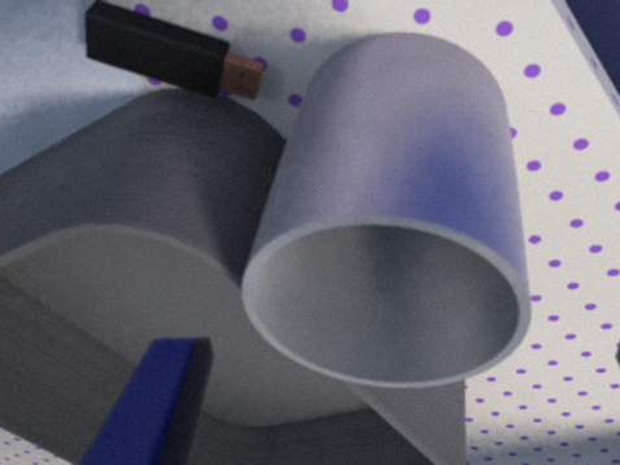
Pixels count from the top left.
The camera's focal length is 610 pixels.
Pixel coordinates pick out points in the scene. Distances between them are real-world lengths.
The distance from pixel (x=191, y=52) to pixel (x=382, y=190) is 9 cm.
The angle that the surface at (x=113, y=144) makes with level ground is 90°.
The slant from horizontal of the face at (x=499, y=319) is 90°.
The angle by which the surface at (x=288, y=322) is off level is 90°.
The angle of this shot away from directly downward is 48°.
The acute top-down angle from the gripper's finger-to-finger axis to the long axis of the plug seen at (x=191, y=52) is 17°.
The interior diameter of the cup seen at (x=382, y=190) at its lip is 7 cm.
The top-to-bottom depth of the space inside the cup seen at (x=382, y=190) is 8 cm.
